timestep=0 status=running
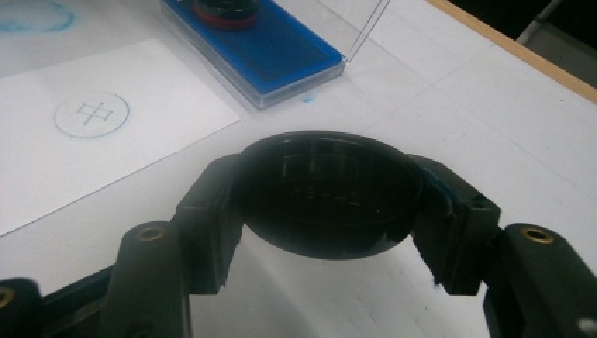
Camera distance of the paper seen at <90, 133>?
6.8 inches

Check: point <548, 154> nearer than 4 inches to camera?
no

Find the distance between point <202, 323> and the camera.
5.1 inches

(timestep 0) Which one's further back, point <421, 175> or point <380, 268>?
point <380, 268>

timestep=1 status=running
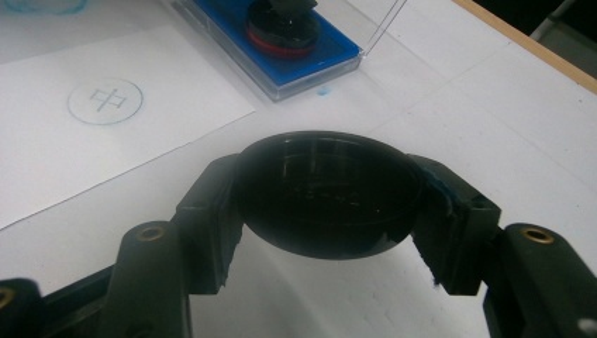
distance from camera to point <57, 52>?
7.5 inches

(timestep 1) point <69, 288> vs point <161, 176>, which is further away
point <161, 176>

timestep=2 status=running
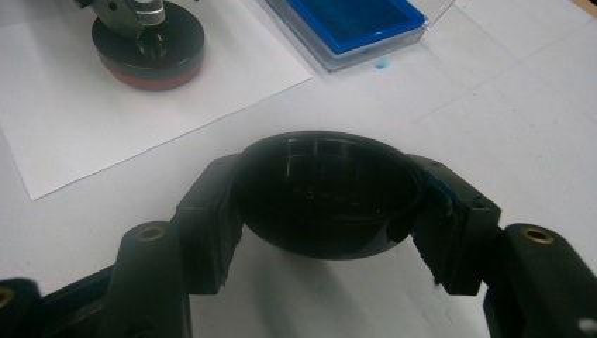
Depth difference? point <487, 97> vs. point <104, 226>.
3.4 inches

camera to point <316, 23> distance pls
7.4 inches

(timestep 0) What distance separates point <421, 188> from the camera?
3.5 inches

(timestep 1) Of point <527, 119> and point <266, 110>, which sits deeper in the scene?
point <527, 119>

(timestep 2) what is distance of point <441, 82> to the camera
8.2 inches

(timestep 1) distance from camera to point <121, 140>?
6.5 inches

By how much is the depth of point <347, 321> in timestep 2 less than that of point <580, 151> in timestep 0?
5.5 inches

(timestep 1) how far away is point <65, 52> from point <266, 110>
5.2 inches

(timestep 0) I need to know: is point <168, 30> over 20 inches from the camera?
no

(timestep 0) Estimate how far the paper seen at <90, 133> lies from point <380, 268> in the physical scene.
7.0 inches

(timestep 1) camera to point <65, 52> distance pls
7.6 inches

